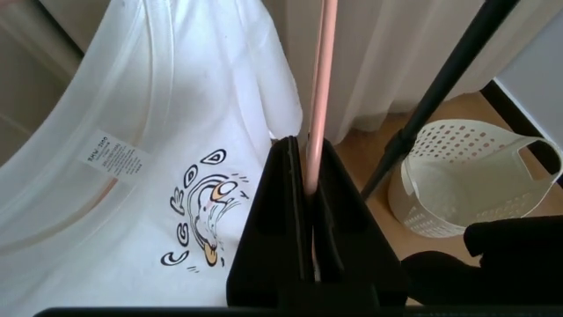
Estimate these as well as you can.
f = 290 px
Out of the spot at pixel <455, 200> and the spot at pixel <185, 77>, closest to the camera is the spot at pixel <185, 77>.
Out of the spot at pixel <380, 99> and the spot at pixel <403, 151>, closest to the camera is the spot at pixel <403, 151>.
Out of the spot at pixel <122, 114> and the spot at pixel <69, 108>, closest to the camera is the spot at pixel <69, 108>.
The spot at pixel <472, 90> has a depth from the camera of 1.37 meters.
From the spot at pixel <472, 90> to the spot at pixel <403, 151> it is 1.26 meters.
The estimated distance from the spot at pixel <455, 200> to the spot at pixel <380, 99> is 0.51 meters.
